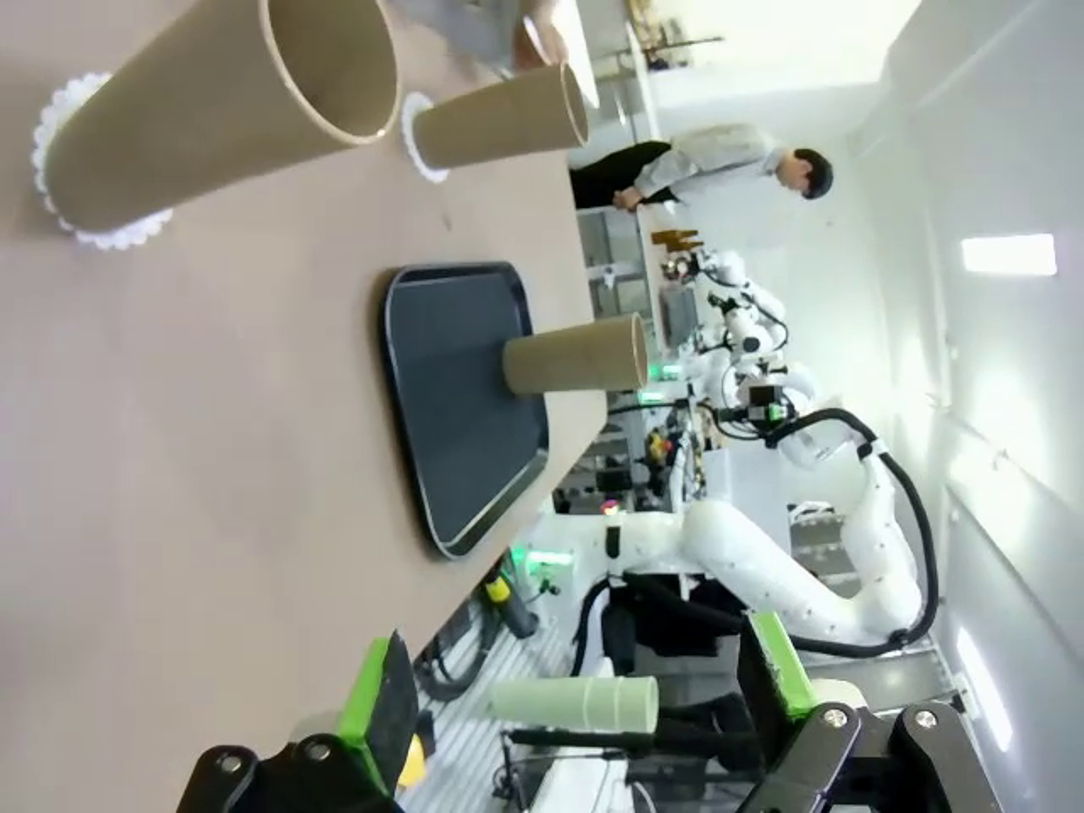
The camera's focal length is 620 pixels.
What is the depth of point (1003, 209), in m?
2.178
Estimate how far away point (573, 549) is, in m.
1.057
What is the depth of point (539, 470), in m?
0.756
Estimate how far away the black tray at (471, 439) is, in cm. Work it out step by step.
True size ~ 26.2 cm
Opposite edges: (444, 266), (489, 528)
Size in pixels = sqrt((489 - 444)**2 + (528 - 266)**2) = 266 px
Distance from the camera = focal length * true size / size in pixels = 620 * 26.2 / 266 = 61.1 cm
